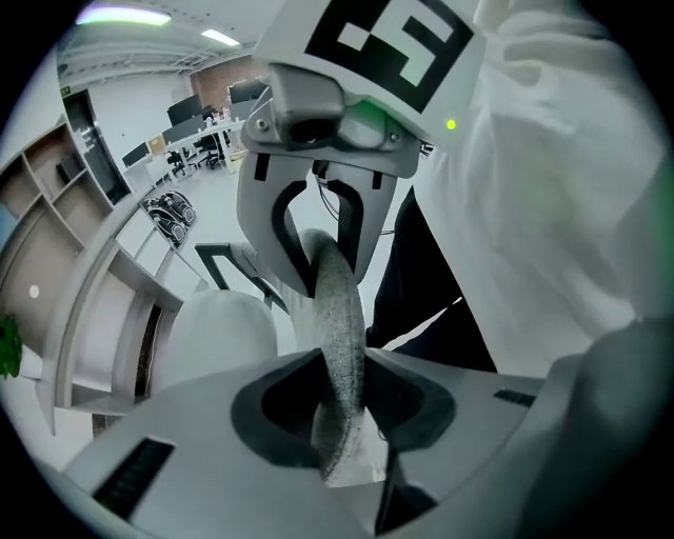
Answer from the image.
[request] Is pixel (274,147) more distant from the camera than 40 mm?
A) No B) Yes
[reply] B
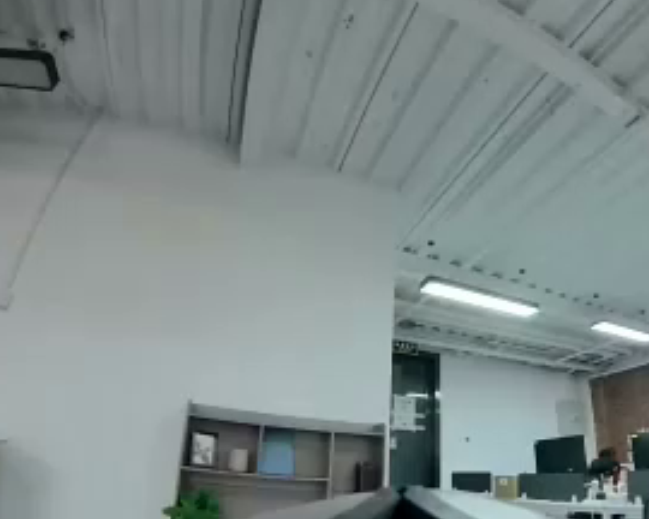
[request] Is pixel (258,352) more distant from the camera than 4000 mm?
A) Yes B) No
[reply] B
